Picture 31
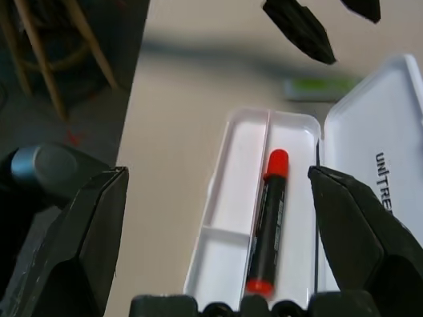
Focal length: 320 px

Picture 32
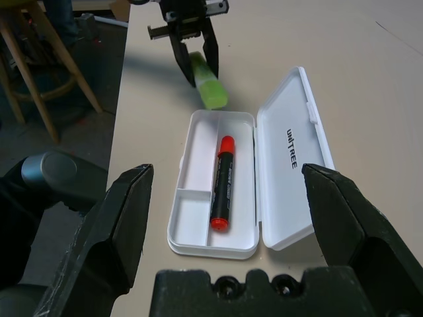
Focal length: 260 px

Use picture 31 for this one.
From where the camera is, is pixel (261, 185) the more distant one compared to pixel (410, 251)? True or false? true
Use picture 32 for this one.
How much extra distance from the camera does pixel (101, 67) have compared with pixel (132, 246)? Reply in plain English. Depth difference is 72.9 inches.
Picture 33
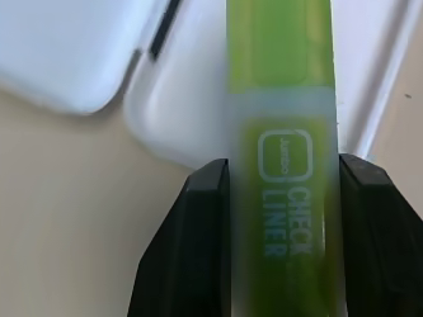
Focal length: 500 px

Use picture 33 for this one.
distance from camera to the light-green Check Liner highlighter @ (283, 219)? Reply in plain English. About 4.0 inches from the camera.
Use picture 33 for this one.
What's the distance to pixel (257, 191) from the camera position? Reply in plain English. Depth: 4.1 inches.
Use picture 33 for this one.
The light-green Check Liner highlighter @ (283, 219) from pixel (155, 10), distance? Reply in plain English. About 4.4 inches apart.
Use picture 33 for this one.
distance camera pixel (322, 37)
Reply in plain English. About 4.3 inches.
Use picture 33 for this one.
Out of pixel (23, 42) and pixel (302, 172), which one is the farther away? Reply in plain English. Farther: pixel (23, 42)
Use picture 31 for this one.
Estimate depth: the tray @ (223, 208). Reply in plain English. The depth is 9.9 inches.
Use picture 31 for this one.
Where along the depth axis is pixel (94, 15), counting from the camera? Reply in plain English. Pixel (94, 15) sits about 81.4 inches away.
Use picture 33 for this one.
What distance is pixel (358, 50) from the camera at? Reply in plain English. Maybe 7.2 inches.
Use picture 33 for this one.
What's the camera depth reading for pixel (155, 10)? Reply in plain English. Pixel (155, 10) sits about 7.3 inches away.
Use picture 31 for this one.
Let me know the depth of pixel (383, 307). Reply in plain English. About 3.2 inches from the camera.
